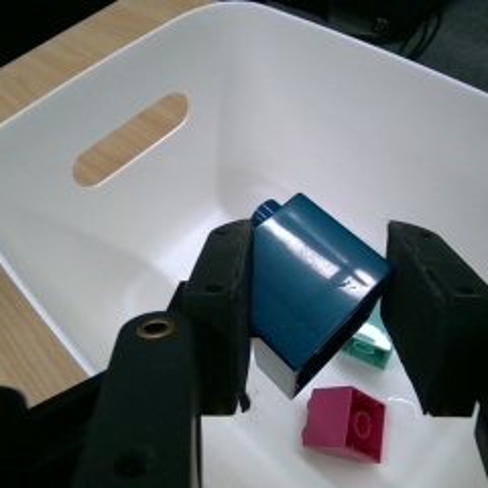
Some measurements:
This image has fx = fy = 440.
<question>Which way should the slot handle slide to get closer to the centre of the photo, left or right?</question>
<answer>right</answer>
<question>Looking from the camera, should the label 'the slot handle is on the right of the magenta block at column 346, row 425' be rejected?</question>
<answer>yes</answer>
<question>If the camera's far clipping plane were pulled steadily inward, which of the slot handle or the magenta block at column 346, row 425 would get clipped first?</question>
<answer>the slot handle</answer>
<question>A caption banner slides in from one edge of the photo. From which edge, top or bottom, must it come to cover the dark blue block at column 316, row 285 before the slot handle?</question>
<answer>bottom</answer>
